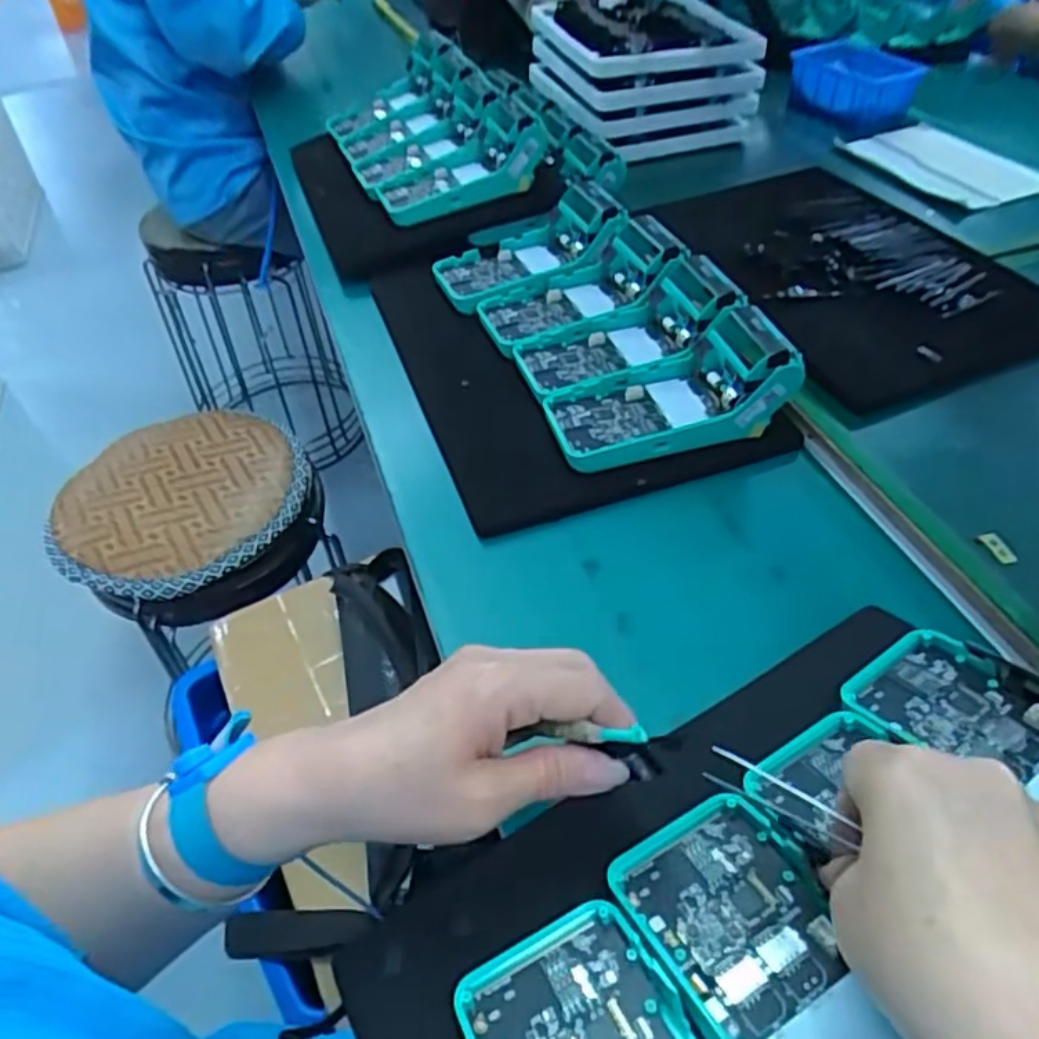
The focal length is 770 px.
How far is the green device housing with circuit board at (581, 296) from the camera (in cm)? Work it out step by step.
Edges: (491, 340), (673, 236)
Actual span ~ 18.1 cm
Apparent span = sqrt((673 - 491)**2 + (340 - 236)**2) = 210 px
Depth = focal length * actual span / apparent span = 770 * 18.1 / 210 = 66.4 cm
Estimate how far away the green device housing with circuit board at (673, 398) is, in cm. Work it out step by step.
Edges: (564, 459), (794, 347)
Actual span ~ 18.7 cm
Apparent span = sqrt((794 - 564)**2 + (459 - 347)**2) = 256 px
Depth = focal length * actual span / apparent span = 770 * 18.7 / 256 = 56.2 cm
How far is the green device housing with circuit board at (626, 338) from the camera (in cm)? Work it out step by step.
Edges: (529, 387), (727, 278)
Actual span ~ 18.0 cm
Apparent span = sqrt((727 - 529)**2 + (387 - 278)**2) = 226 px
Depth = focal length * actual span / apparent span = 770 * 18.0 / 226 = 61.3 cm
